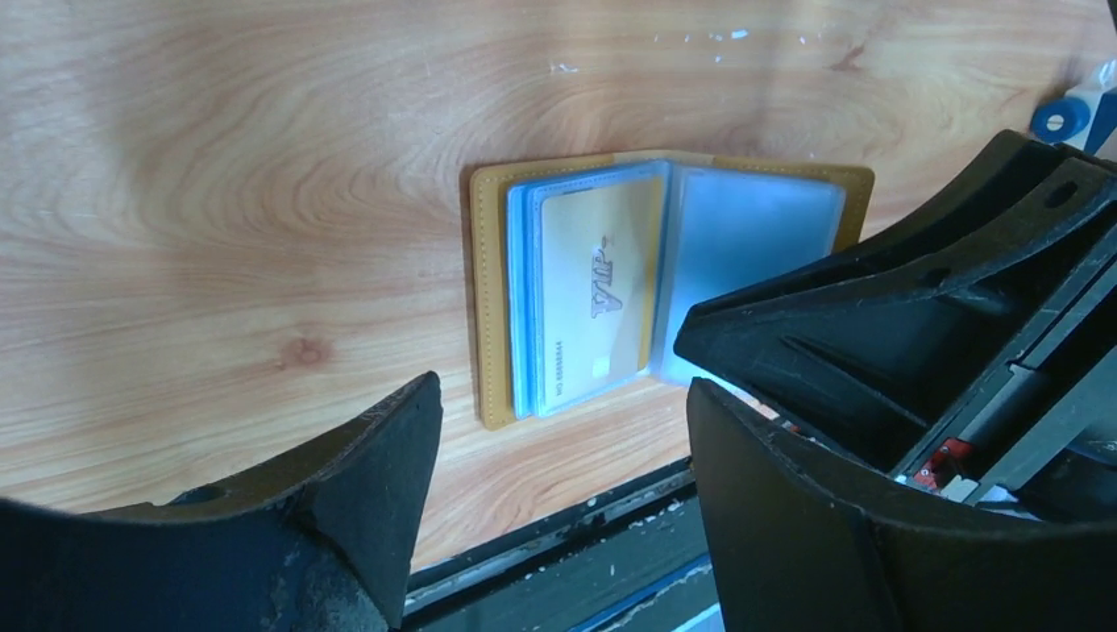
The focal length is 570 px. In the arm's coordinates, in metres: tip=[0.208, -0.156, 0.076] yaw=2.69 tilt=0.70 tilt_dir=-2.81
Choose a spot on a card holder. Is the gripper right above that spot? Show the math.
Card holder: at (618, 236)
Spot straight below the gripper: (464, 302)
Offset right in the picture ≈ 0.057 m
Offset up in the picture ≈ 0.020 m
Picture right, in the arm's axes = (cos(yaw), sin(yaw)) = (cos(2.69), sin(2.69)) = (-0.900, 0.436)
Picture up, in the arm's axes = (-sin(yaw), cos(yaw)) = (-0.436, -0.900)
Move = offset right × picture right + offset up × picture up = 0.057 × (-0.900, 0.436) + 0.020 × (-0.436, -0.900) = (-0.060, 0.007) m
New position = tip + move = (0.208, -0.156) + (-0.060, 0.007) = (0.148, -0.149) m
Length of the move = √((-0.060)² + 0.007²) = 0.060 m
Lined up (within 0.02 m)? 0.060 ≥ 0.02, so no
